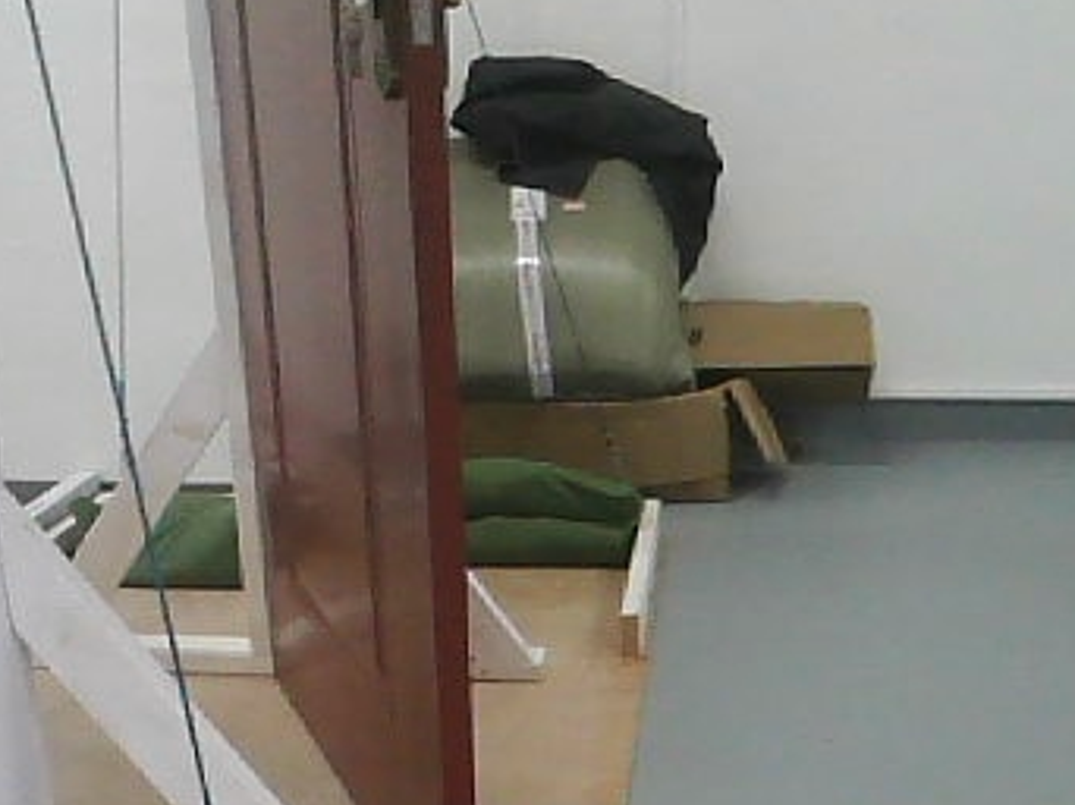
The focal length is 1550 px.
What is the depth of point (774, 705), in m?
2.412
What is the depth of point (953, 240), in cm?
371.6
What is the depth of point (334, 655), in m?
2.037
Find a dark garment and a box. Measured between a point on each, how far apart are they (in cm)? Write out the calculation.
Dark garment: pixel (539, 121), depth ≈ 339.1 cm
Box: pixel (803, 350), depth ≈ 354.6 cm
Difference across the image ≈ 75.5 cm
Depth difference = 354.6 - 339.1 = 15.5 cm
Distance = √(difference across the image² + depth difference²) = √(75.5² + 15.5²) = 77.1 cm
